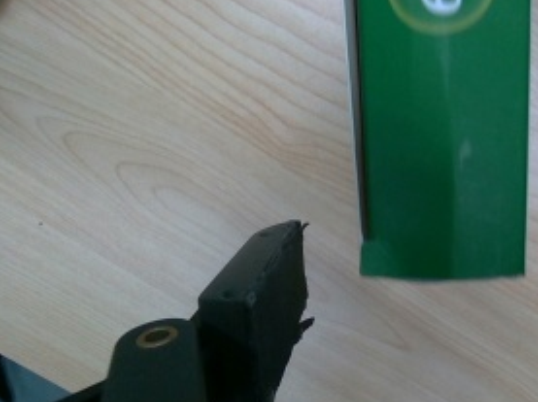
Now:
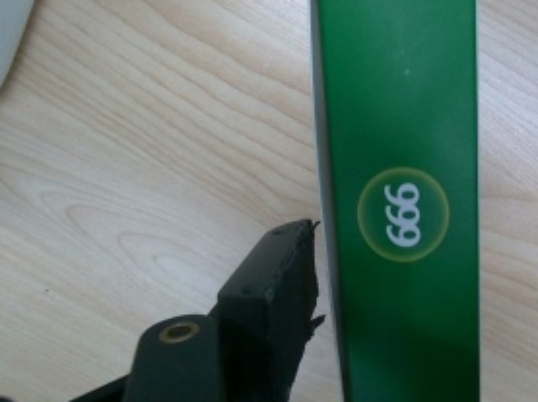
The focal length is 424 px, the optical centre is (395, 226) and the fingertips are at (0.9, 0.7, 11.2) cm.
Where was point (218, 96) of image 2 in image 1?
[226, 16]
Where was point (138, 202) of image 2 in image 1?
[139, 130]
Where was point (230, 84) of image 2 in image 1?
[238, 3]
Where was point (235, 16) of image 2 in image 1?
out of view
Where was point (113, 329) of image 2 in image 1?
[109, 266]
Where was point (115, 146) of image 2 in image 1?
[116, 69]
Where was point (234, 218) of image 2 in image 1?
[238, 148]
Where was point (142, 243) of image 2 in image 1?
[142, 174]
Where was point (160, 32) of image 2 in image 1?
out of view
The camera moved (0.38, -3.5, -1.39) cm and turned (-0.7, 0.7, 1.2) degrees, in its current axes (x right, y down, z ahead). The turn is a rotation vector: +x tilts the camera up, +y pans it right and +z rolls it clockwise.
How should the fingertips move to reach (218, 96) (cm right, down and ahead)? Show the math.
In image 1: (226, 16)
Lens distortion: small
Corrected for the turn = (226, 16) rotated by (0.7, -0.7, -1.2) degrees = (214, 12)
Disparity in y = 12 - 96 = -84 px
Pixels from centre = 12 - 226 = -214 px
Depth = (focal length * move down - pixels from centre * move ahead) / disparity = (424 * (-3.5) - (-214) * (-1.39)) / (-84) = (-1484 - 297.46) / (-84) = -1781.46 / (-84) = 21.2 cm
Right of the camera = (x - centre x) * depth / focal length = (218 - 395) * 21.2 / 424 = -8.8 cm
Down from the camera = (y - centre y) * depth / focal length = (96 - 226) * 21.2 / 424 = -6.5 cm
Offset = (right, down, depth) - fingertips = (-8.8, -6.5, 21.2) - (0.9, 0.7, 11.2) = (-9.7, -7.2, 10.0) cm
Between the fingers? no
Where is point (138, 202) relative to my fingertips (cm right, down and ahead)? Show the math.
In image 1: (139, 130)
Lens distortion: small
Corrected for the turn = (139, 130) rotated by (0.7, -0.7, -1.2) degrees = (129, 129)
Disparity in y = 129 - 202 = -73 px
Pixels from centre = 129 - 226 = -97 px
Depth = (focal length * move down - pixels from centre * move ahead) / disparity = (424 * (-3.5) - (-97) * (-1.39)) / (-73) = (-1484 - 134.83) / (-73) = -1618.83 / (-73) = 22.2 cm
Right of the camera: about -13.6 cm
Down from the camera: about -1.3 cm
Offset = (right, down, depth) - fingertips = (-13.6, -1.3, 22.2) - (0.9, 0.7, 11.2) = (-14.5, -2.0, 11.0) cm
Between the fingers? no
